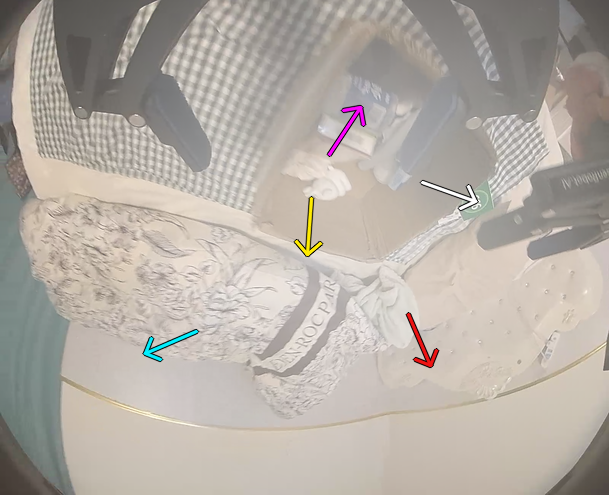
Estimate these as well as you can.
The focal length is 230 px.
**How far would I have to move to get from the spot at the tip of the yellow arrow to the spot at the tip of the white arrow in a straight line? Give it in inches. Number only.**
17.2

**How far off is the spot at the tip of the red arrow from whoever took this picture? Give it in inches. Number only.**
44.6

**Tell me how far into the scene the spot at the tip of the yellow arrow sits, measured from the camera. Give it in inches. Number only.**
25.0

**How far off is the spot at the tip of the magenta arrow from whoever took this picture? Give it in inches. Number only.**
8.6

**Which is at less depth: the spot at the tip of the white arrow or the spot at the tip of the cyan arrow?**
spot at the tip of the white arrow

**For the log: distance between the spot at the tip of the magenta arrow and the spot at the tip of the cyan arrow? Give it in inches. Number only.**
49.0

